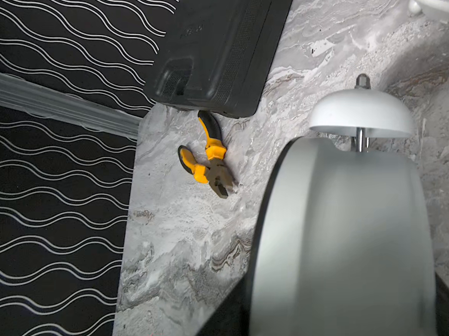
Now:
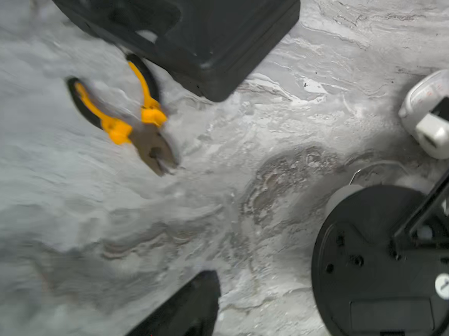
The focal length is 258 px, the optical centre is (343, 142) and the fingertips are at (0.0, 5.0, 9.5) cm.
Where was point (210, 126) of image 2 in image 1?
[251, 140]
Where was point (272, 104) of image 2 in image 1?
[289, 91]
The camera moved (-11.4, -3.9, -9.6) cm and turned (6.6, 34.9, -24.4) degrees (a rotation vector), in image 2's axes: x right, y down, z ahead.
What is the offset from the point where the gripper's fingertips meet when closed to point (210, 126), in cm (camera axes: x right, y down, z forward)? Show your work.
Match in image 1: (251, 140)
Lens distortion: small
With the camera's turn undone = (251, 140) rotated by (-6.6, -34.9, 24.4) degrees = (0, 70)
Shift in x = 0 - 210 = -210 px
Pixels from centre = 0 - 343 = -343 px
Depth = (focal length * move right - pixels from centre * move ahead) / shift = (258 * (-11.4) - (-343) * (-9.6)) / (-210) = (-2941.2 - 3292.8) / (-210) = -6234 / (-210) = 29.7 cm
Right of the camera: about -15.3 cm
Down from the camera: about -1.6 cm
From the fingertips = (right, down, depth) - fingertips = (-15.3, -1.6, 29.7) - (0.0, 5.0, 9.5) = (-15.3, -6.6, 20.2) cm
Between the fingers? no
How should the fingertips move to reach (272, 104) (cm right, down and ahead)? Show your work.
Match in image 1: (289, 91)
Lens distortion: small
With the camera's turn undone = (289, 91) rotated by (-6.6, -34.9, 24.4) degrees = (116, 44)
Shift in x = 116 - 272 = -156 px
Pixels from centre = 116 - 343 = -227 px
Depth = (focal length * move right - pixels from centre * move ahead) / shift = (258 * (-11.4) - (-227) * (-9.6)) / (-156) = (-2941.2 - 2179.2) / (-156) = -5120.4 / (-156) = 32.8 cm
Right of the camera: about -9.0 cm
Down from the camera: about -4.5 cm
From the fingertips = (right, down, depth) - fingertips = (-9.0, -4.5, 32.8) - (0.0, 5.0, 9.5) = (-9.0, -9.5, 23.3) cm
Between the fingers? no
